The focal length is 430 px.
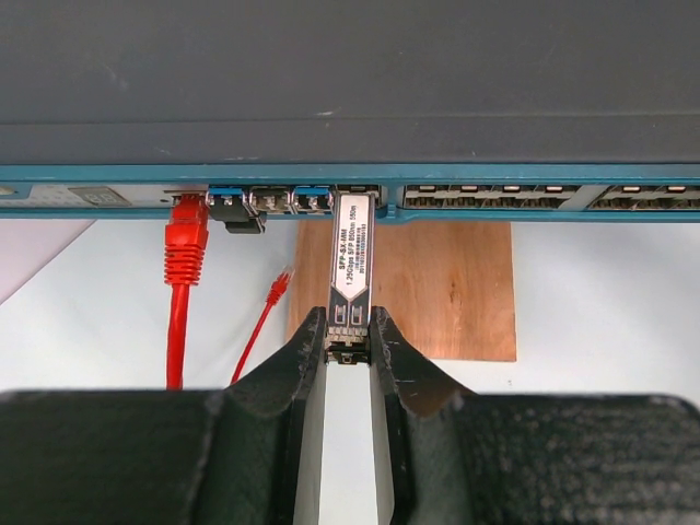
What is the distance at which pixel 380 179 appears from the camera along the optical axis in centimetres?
13.3

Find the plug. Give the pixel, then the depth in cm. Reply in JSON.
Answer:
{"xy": [352, 257], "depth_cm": 13.4}

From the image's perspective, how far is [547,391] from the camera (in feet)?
1.293

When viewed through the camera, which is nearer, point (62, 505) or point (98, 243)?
point (62, 505)

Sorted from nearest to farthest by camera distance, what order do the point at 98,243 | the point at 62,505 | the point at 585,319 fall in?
the point at 62,505, the point at 585,319, the point at 98,243

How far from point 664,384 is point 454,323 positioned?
0.643 feet

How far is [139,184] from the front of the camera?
0.143 m

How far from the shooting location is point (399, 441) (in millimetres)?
51

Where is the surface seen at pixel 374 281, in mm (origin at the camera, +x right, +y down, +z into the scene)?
(21, 16, 424)

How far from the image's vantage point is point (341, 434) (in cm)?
40.0

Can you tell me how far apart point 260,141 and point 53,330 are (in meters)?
0.450

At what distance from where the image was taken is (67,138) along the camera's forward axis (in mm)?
144

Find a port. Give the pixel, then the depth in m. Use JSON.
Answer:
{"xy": [365, 189], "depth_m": 0.142}

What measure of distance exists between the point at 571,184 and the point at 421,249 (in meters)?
0.297

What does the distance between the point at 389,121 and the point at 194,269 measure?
3.41 inches

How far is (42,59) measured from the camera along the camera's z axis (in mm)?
153

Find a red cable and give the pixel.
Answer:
[182,290]

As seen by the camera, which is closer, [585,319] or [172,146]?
[172,146]

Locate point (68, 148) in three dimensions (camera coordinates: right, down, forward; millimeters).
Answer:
(-96, -40, 143)

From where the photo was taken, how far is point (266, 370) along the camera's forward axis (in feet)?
0.300
